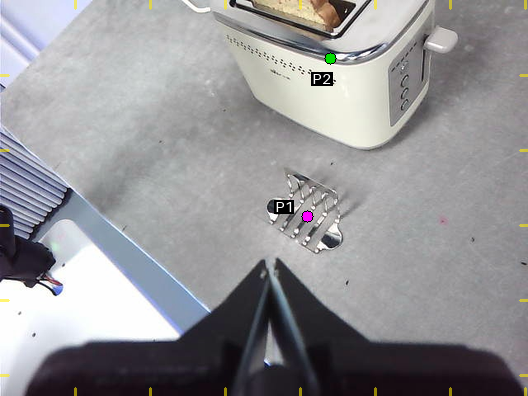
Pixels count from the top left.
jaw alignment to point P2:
Right 0.06 metres, up 0.07 metres
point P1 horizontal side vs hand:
Right
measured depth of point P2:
0.36 metres
